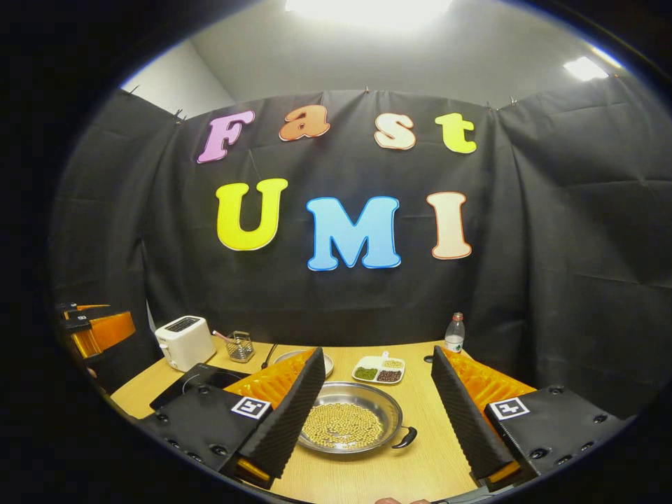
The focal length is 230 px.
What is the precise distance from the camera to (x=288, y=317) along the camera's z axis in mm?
844

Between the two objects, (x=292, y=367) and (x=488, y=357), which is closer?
(x=292, y=367)

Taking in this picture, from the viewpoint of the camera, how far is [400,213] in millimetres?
798

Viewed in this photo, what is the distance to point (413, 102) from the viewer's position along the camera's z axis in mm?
790

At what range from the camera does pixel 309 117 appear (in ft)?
2.722

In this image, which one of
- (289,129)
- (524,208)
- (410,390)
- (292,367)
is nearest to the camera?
(292,367)

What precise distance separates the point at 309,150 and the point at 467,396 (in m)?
0.952

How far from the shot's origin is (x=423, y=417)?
359 millimetres

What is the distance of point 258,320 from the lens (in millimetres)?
855

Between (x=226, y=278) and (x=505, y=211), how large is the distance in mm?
1214

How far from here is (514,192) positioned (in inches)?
27.81

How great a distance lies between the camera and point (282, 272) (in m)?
0.843

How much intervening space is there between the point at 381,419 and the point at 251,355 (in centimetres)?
54.0

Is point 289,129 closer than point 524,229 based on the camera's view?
No

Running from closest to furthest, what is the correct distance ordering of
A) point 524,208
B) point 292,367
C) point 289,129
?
point 292,367
point 524,208
point 289,129

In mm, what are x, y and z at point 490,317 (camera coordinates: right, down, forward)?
(632, 316, 735)

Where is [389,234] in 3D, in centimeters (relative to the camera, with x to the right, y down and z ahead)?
(19.5, -7.5, 80.1)

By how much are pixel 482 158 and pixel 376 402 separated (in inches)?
43.56

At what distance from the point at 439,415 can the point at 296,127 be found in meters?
1.234

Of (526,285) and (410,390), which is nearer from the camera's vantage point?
(410,390)

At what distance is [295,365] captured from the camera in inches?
4.54

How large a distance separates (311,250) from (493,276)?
735mm

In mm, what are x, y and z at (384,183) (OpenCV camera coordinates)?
(177, -300, 802)
